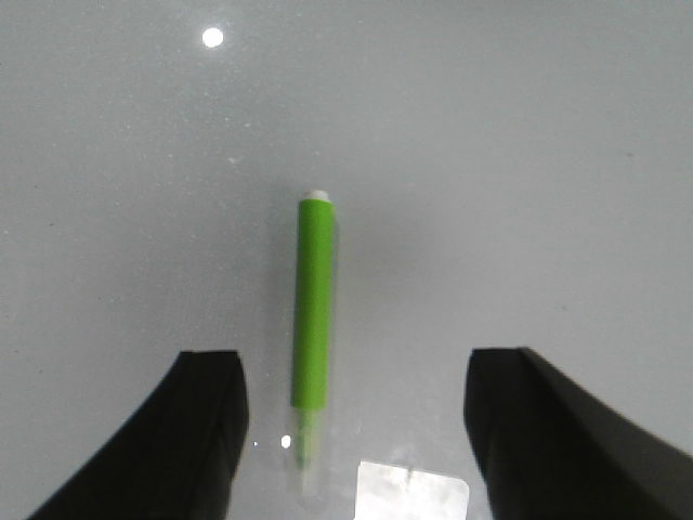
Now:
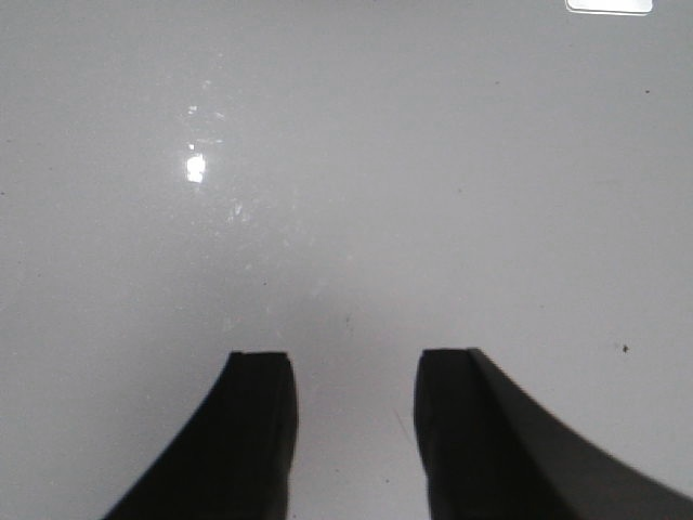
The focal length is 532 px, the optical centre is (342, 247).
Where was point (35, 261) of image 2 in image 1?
[31, 349]
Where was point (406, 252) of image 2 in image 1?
hidden
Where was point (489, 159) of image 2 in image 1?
[612, 262]
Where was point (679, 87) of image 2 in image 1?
out of view
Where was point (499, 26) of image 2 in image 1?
[654, 59]
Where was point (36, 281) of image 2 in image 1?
[33, 375]
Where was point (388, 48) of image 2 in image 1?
[499, 78]
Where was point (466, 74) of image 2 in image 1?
[598, 130]
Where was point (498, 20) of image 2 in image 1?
[654, 49]
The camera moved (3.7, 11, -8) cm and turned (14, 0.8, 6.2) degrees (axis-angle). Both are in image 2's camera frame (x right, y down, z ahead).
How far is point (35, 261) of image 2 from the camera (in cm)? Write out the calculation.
Match in image 1: (31, 349)
Lens distortion: small
Without the rotation = (31, 349) rotated by (-14, -0.8, -6.2) degrees = (13, 533)
Disparity in y = 533 - 261 = 272 px
Pixels from centre = 533 - 247 = 286 px
Depth = (focal length * move down - pixels from centre * move ahead) / disparity = (532 * 11 - 286 * (-8)) / 272 = (5852 - (-2288)) / 272 = 8140 / 272 = 29.9 cm
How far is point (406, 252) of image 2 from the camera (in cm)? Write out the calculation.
Match in image 1: hidden, so can't triangulate
Depth by eye: about 30.9 cm
